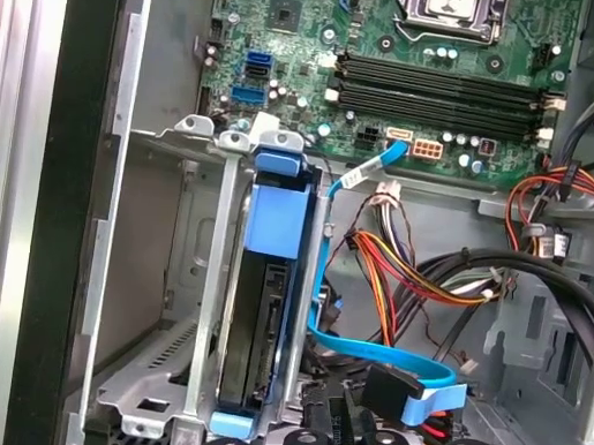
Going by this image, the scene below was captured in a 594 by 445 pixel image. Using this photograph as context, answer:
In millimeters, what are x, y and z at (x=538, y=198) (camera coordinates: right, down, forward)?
(161, -16, 300)

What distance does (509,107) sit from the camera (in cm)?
30.5

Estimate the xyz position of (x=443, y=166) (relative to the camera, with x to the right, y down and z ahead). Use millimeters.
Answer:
(102, -39, 315)

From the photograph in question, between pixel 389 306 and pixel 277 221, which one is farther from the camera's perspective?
pixel 389 306

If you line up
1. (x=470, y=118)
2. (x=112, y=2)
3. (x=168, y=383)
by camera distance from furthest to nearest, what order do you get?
(x=470, y=118)
(x=168, y=383)
(x=112, y=2)

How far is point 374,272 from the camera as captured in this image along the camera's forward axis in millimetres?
269

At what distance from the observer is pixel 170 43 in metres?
0.264

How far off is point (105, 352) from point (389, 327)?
15.3 cm

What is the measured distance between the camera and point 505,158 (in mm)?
312

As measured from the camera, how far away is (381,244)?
0.880 ft

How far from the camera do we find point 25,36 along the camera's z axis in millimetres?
340

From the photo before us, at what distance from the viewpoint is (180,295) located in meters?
0.338

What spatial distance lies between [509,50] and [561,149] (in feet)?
0.254

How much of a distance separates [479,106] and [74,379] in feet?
0.935

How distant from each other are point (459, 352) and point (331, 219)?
0.136 meters

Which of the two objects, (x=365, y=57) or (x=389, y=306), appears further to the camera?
(x=365, y=57)

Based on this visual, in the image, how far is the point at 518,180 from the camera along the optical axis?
0.312 metres

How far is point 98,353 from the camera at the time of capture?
213 mm

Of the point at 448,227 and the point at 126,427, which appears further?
the point at 448,227

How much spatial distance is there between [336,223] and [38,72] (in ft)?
0.809

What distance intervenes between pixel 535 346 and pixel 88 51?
0.924 ft

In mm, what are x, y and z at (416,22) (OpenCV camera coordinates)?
(81, -135, 308)

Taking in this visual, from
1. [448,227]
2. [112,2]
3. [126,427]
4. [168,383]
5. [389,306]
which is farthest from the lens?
[448,227]
